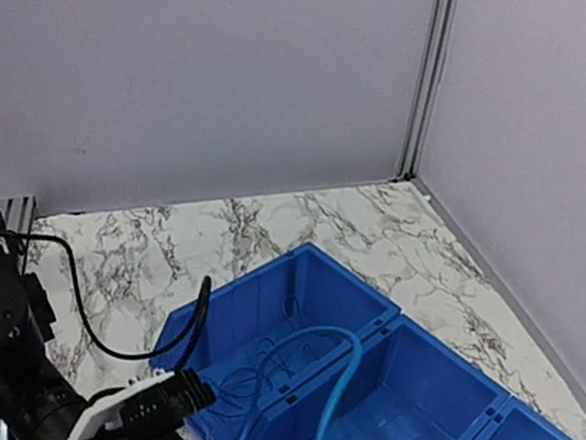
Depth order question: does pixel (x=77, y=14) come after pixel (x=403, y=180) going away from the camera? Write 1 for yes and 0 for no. 0
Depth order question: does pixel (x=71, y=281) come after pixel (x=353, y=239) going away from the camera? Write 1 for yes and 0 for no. 0
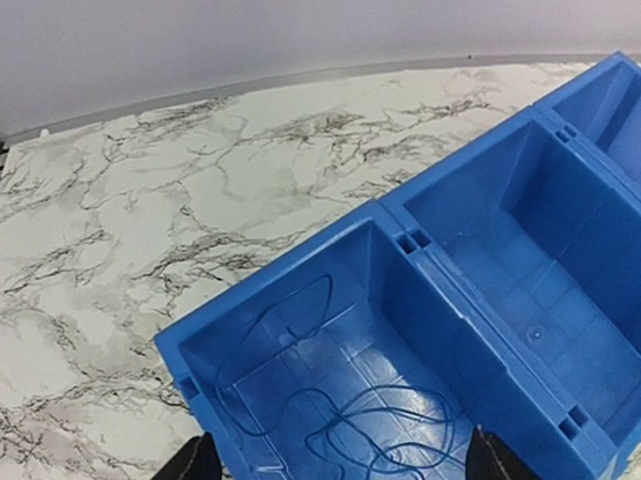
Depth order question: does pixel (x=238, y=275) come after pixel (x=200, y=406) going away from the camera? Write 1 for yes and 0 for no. 1
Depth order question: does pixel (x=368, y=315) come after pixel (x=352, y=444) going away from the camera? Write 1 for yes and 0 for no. 1
